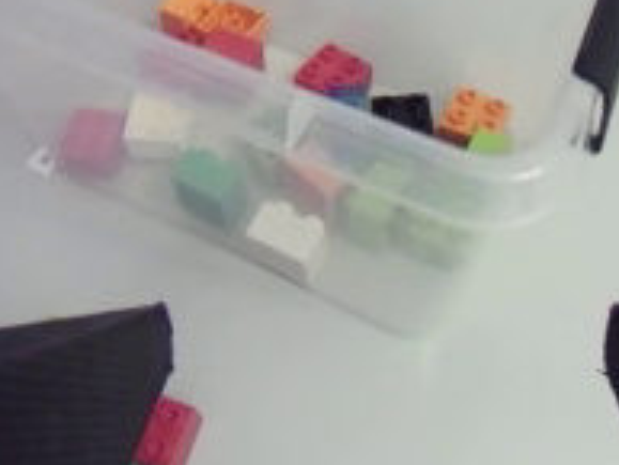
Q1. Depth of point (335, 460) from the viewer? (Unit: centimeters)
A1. Roughly 31.3 centimeters

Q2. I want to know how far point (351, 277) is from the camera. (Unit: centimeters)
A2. Roughly 30.2 centimeters

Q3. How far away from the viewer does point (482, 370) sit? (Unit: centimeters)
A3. Roughly 32.8 centimeters

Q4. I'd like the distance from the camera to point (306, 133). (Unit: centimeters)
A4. Roughly 18.7 centimeters

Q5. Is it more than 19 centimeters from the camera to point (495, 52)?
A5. Yep

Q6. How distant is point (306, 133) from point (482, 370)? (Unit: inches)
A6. Roughly 7.3 inches

